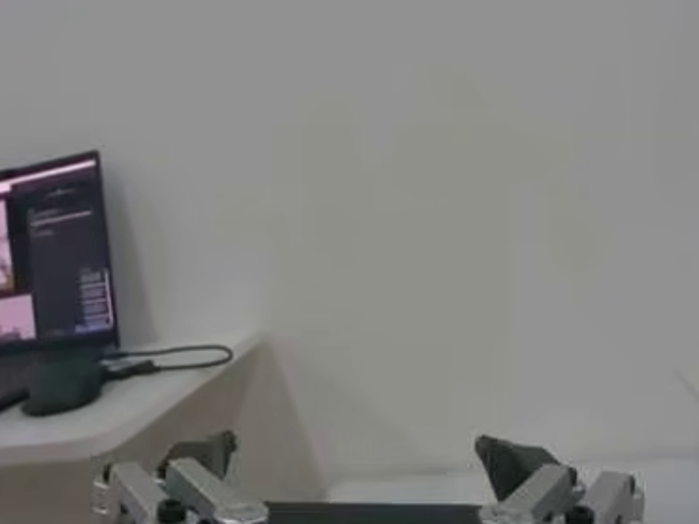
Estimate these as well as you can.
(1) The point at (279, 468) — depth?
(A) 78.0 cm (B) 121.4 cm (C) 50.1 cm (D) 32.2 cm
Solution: A
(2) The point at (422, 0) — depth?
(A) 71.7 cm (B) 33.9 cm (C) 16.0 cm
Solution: A
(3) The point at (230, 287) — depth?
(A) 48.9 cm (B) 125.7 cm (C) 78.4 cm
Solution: C
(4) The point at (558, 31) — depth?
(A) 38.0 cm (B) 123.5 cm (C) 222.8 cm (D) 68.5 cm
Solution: D
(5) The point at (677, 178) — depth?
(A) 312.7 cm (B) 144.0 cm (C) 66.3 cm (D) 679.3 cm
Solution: C
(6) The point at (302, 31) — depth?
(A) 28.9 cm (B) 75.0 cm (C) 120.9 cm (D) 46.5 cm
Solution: B
